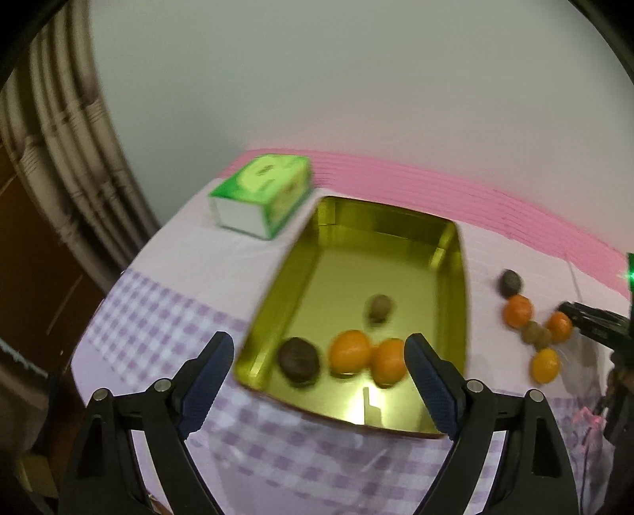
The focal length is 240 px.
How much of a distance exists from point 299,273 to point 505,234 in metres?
0.33

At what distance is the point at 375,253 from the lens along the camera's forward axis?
292mm

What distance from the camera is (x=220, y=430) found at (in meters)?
0.17

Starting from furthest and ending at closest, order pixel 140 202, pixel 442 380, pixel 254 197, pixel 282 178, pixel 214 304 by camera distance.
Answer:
pixel 140 202
pixel 282 178
pixel 254 197
pixel 214 304
pixel 442 380

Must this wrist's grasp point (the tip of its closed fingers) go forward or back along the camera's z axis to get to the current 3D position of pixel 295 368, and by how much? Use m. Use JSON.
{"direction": "forward", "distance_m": 0.052}

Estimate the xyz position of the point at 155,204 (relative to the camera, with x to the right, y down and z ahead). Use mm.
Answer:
(-713, -279, 871)

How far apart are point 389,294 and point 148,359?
11.16 inches

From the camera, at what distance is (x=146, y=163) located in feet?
2.26

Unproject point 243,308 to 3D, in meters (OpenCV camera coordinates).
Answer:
(-0.080, 0.043, 0.251)

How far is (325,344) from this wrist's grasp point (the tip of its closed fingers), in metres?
0.10

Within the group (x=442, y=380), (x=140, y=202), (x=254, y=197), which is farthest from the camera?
(x=140, y=202)

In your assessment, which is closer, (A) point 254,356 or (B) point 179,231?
(A) point 254,356

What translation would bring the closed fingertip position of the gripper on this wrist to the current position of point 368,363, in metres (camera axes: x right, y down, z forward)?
(0.043, 0.046, 0.060)

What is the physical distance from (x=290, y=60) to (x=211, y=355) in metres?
0.50

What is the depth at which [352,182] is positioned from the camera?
398mm

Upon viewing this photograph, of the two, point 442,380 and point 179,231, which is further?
point 179,231

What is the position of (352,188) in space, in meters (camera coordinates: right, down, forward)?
(0.058, -0.133, 0.388)

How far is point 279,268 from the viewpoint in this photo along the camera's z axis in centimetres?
22.4

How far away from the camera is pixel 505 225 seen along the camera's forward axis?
0.32 meters

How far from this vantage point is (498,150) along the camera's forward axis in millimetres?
323

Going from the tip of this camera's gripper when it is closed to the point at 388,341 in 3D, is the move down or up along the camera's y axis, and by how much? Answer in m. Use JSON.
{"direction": "down", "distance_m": 0.027}

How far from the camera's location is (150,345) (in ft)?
0.74

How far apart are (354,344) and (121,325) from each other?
29.8 cm

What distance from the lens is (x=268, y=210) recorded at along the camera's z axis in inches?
11.42

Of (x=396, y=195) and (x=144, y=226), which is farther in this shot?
(x=144, y=226)

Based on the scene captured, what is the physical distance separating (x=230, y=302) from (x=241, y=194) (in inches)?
5.28

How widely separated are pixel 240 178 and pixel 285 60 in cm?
28.2
